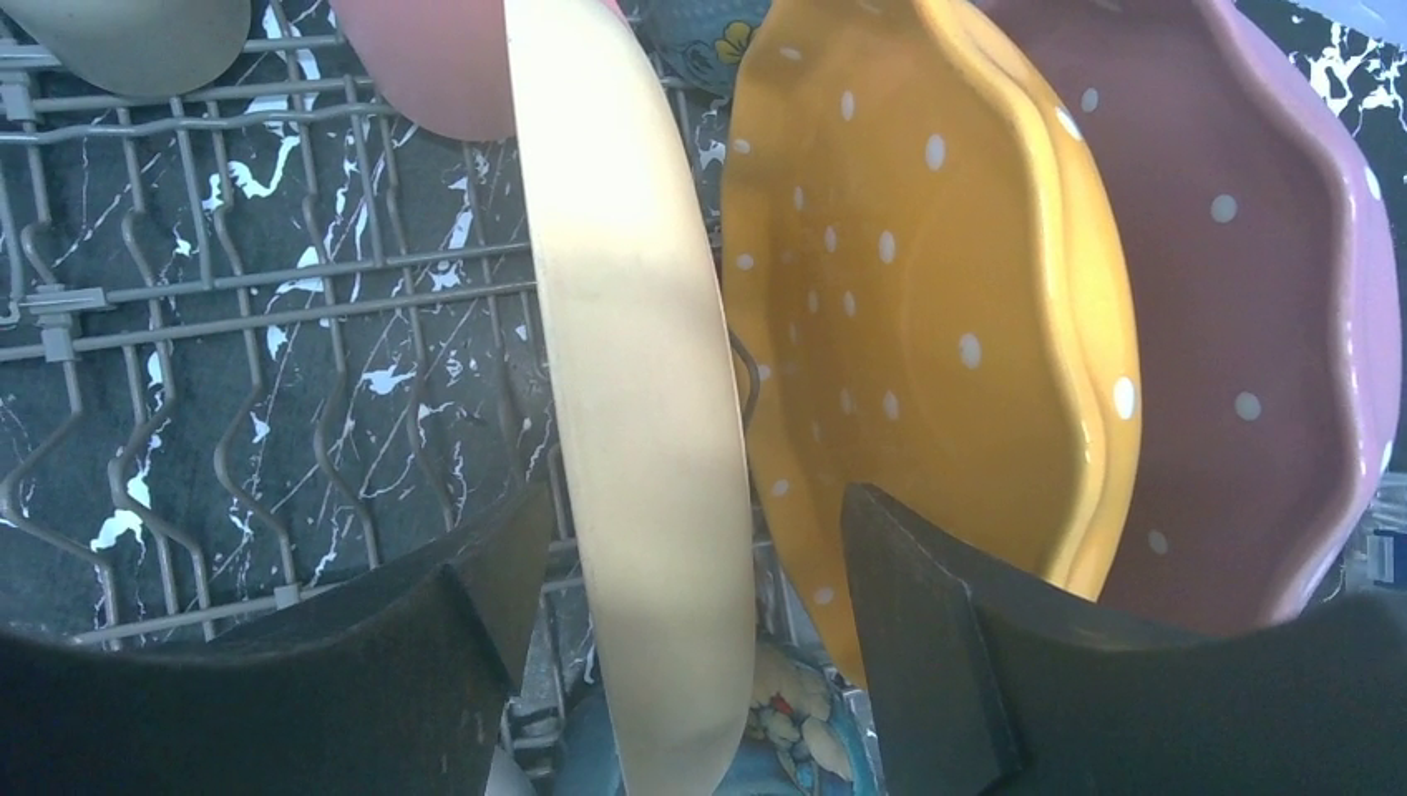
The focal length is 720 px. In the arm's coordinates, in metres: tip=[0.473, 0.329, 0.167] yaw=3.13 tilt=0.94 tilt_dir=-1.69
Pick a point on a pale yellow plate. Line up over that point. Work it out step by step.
Pale yellow plate: at (641, 415)
Going straight down, the gripper lands at: (666, 490)
Gap right in the picture: about -0.008 m
Gap up in the picture: about 0.014 m
Picture right, in the arm's axes = (cos(yaw), sin(yaw)) = (cos(3.13), sin(3.13)) = (-1.000, 0.012)
Picture up, in the arm's axes = (-sin(yaw), cos(yaw)) = (-0.012, -1.000)
Move = gap right * picture right + gap up * picture up = -0.008 * (-1.000, 0.012) + 0.014 * (-0.012, -1.000) = (0.008, -0.014) m
Goal = tip + move = (0.473, 0.329) + (0.008, -0.014) = (0.481, 0.315) m
Length of the move = sqrt(0.008^2 + (-0.014)^2) = 0.016 m
Lined up before the move (within 0.02 m)? 0.016 < 0.02, so yes
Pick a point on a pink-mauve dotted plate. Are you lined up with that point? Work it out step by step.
Pink-mauve dotted plate: at (1261, 332)
Going straight down, the gripper lands at: (666, 490)
Gap right in the picture: about 0.115 m
Gap up in the picture: about 0.030 m
Picture right, in the arm's axes = (cos(yaw), sin(yaw)) = (cos(3.13), sin(3.13)) = (-1.000, 0.012)
Picture up, in the arm's axes = (-sin(yaw), cos(yaw)) = (-0.012, -1.000)
Move = gap right * picture right + gap up * picture up = 0.115 * (-1.000, 0.012) + 0.030 * (-0.012, -1.000) = (-0.115, -0.029) m
Goal = tip + move = (0.473, 0.329) + (-0.115, -0.029) = (0.358, 0.300) m
Length of the move = sqrt((-0.115)^2 + (-0.029)^2) = 0.119 m
Lined up (within 0.02 m)? 0.119 >= 0.02, so no
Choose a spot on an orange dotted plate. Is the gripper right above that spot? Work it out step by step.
Orange dotted plate: at (896, 281)
Going straight down, the gripper lands at: (666, 490)
Gap right in the picture: about 0.060 m
Gap up in the picture: about 0.050 m
Picture right, in the arm's axes = (cos(yaw), sin(yaw)) = (cos(3.13), sin(3.13)) = (-1.000, 0.012)
Picture up, in the arm's axes = (-sin(yaw), cos(yaw)) = (-0.012, -1.000)
Move = gap right * picture right + gap up * picture up = 0.060 * (-1.000, 0.012) + 0.050 * (-0.012, -1.000) = (-0.061, -0.049) m
Goal = tip + move = (0.473, 0.329) + (-0.061, -0.049) = (0.412, 0.280) m
Length of the move = sqrt((-0.061)^2 + (-0.049)^2) = 0.078 m
Lined up (within 0.02 m)? 0.078 >= 0.02, so no
